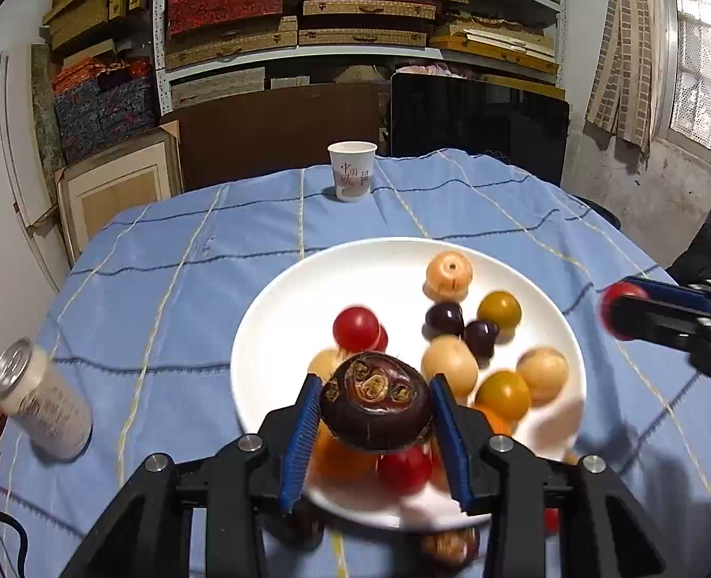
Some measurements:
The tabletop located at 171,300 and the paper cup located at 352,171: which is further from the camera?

paper cup

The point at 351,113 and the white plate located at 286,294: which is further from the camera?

point at 351,113

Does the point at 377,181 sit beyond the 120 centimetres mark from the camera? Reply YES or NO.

NO

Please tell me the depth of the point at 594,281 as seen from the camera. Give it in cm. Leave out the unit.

28.8

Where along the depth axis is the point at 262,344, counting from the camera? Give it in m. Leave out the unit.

0.227

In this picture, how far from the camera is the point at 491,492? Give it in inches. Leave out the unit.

2.4

